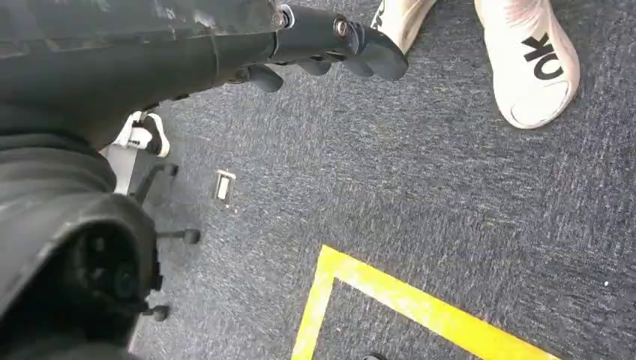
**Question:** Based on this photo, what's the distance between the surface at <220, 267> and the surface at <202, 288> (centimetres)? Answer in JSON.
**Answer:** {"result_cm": 12.1}

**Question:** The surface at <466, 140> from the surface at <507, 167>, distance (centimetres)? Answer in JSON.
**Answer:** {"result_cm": 8.1}

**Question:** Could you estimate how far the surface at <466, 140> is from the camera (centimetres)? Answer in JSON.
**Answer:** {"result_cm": 55.9}

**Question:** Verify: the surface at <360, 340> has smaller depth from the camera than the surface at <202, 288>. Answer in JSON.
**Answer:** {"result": true}

